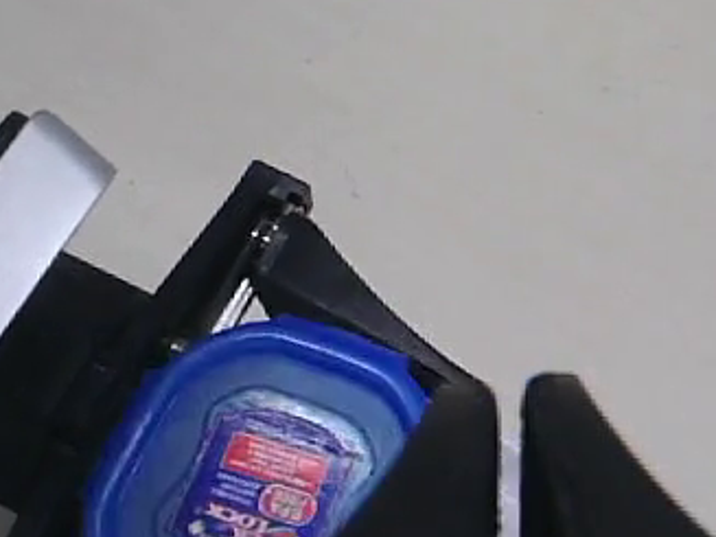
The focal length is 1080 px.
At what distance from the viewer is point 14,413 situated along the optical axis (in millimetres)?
257

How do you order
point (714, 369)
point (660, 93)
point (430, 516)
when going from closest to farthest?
point (430, 516)
point (714, 369)
point (660, 93)

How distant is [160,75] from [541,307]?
0.709 ft

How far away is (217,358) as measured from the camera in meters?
0.24

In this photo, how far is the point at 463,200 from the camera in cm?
49.3

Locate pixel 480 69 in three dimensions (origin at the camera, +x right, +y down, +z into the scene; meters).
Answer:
(0.060, -0.098, 0.523)

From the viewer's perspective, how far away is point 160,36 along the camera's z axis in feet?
1.77

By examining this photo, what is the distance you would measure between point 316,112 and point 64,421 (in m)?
0.29

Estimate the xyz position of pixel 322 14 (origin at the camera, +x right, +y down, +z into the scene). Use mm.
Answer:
(-18, -128, 542)

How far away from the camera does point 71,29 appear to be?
545 mm

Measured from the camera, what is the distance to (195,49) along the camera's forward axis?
53.6 cm

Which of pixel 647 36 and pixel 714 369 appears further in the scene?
pixel 647 36

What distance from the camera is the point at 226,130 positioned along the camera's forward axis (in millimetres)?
516

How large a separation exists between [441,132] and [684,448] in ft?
0.60

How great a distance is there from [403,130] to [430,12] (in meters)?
0.07

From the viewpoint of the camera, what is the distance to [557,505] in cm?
8.9

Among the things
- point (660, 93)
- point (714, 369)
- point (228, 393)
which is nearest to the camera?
point (228, 393)

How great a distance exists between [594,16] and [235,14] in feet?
0.59

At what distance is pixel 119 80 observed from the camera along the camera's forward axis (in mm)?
531

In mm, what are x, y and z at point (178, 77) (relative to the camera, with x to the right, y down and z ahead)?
(-86, -92, 530)

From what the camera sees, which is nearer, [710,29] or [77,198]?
[77,198]

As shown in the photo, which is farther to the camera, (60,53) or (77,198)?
(60,53)

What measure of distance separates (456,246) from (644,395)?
0.345ft
